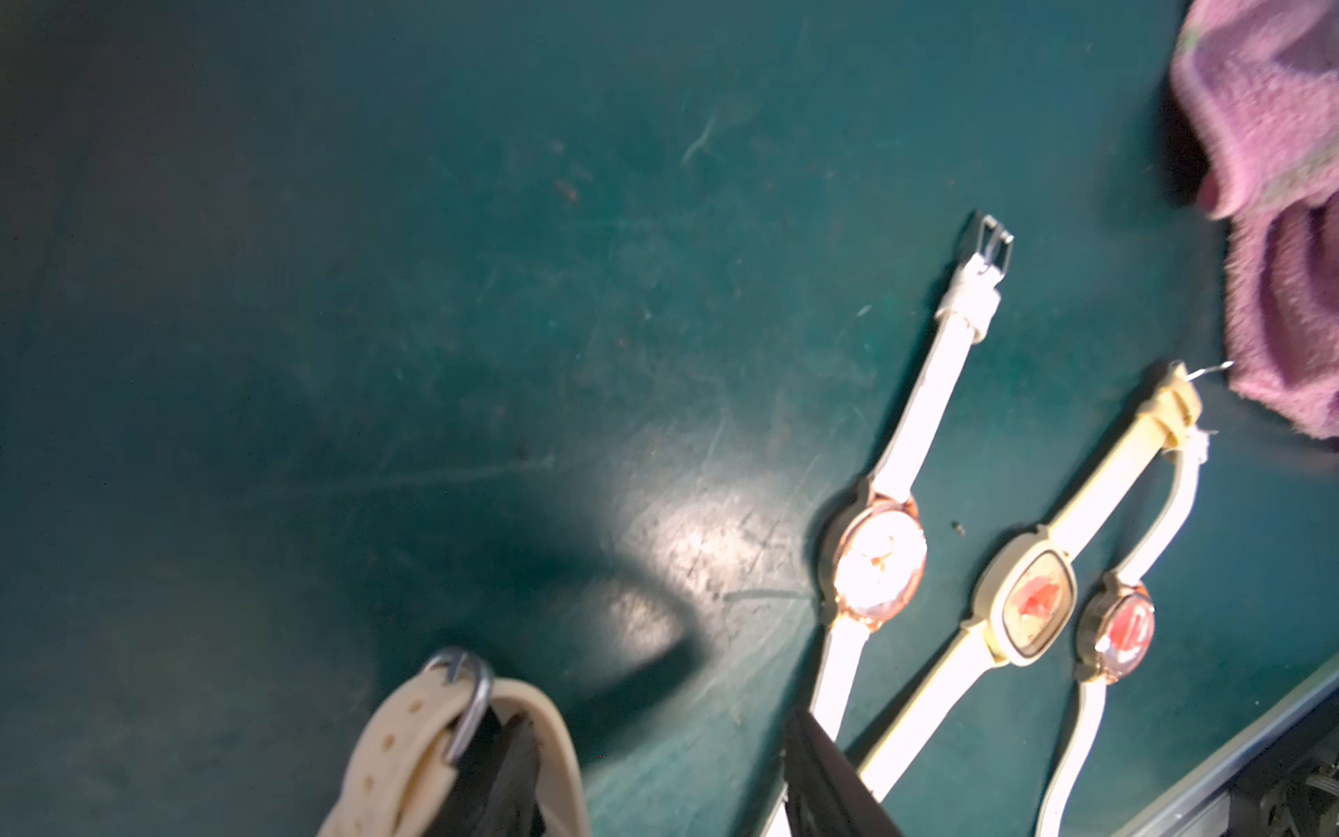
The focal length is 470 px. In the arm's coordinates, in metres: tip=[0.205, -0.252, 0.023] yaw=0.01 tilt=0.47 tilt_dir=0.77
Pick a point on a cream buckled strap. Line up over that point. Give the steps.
Cream buckled strap: at (406, 731)
Spot straight below the gripper: (640, 680)
Offset right in the picture ≈ -0.046 m
Offset up in the picture ≈ 0.010 m (as if seen from straight overhead; perspective puts the point's pixel below the landing spot)
Picture right, in the arm's axes = (cos(yaw), sin(yaw)) = (cos(0.01), sin(0.01)) = (1.000, 0.010)
Picture up, in the arm's axes = (-sin(yaw), cos(yaw)) = (-0.010, 1.000)
Move = offset right × picture right + offset up × picture up = -0.046 × (1.000, 0.010) + 0.010 × (-0.010, 1.000) = (-0.046, 0.010) m
Goal = tip + move = (0.205, -0.252) + (-0.046, 0.010) = (0.159, -0.242) m
Length of the move = √((-0.046)² + 0.010²) = 0.047 m
Lined up to begin with (within 0.02 m)? 0.047 ≥ 0.02, so no
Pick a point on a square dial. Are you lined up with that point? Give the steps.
Square dial: at (1033, 606)
Spot straight below the gripper: (640, 680)
Offset right in the picture ≈ 0.120 m
Offset up in the picture ≈ 0.002 m
Picture right, in the arm's axes = (cos(yaw), sin(yaw)) = (cos(0.01), sin(0.01)) = (1.000, 0.010)
Picture up, in the arm's axes = (-sin(yaw), cos(yaw)) = (-0.010, 1.000)
Move = offset right × picture right + offset up × picture up = 0.120 × (1.000, 0.010) + 0.002 × (-0.010, 1.000) = (0.120, 0.003) m
Goal = tip + move = (0.205, -0.252) + (0.120, 0.003) = (0.325, -0.249) m
Length of the move = √(0.120² + 0.003²) = 0.120 m
Lined up (within 0.02 m)? 0.120 ≥ 0.02, so no
